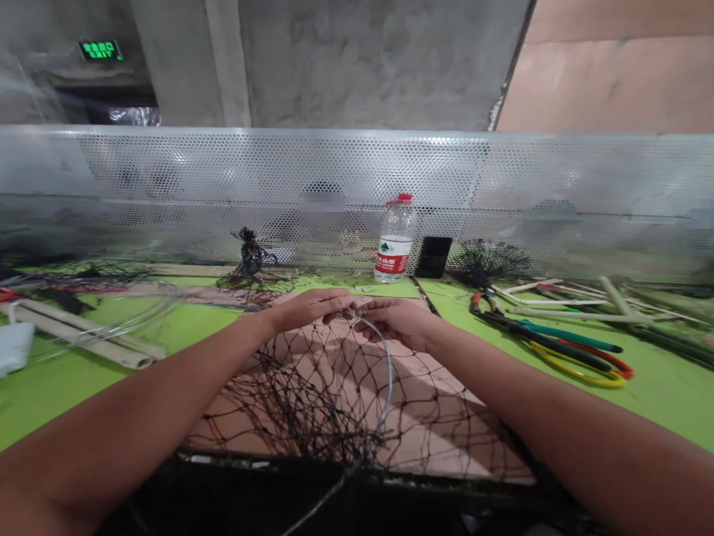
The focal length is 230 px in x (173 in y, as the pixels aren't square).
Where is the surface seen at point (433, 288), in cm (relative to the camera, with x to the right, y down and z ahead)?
(21.3, 7.6, 67.3)

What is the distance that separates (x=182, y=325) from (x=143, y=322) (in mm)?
74

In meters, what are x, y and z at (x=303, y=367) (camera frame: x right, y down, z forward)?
(-0.079, 0.196, 0.341)

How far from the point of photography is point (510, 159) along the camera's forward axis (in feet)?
4.77

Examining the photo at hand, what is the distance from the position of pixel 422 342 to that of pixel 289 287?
424mm

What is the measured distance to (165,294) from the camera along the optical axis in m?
0.56

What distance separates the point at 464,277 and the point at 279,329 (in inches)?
22.63

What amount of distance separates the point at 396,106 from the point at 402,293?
2192 mm

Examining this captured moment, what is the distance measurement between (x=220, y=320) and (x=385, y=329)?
33.7 cm

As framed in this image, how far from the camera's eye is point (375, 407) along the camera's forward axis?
282mm

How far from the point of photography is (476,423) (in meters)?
0.27

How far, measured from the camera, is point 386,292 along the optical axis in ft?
2.12

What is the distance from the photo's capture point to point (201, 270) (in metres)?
0.69

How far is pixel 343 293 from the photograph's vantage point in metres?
0.35

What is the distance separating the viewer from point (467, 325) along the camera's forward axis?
49.8 cm

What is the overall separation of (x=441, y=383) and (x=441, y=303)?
0.29m

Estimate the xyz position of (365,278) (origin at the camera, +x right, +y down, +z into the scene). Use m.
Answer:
(0.026, 0.044, 0.743)

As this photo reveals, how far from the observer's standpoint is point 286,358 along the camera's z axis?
34.9cm
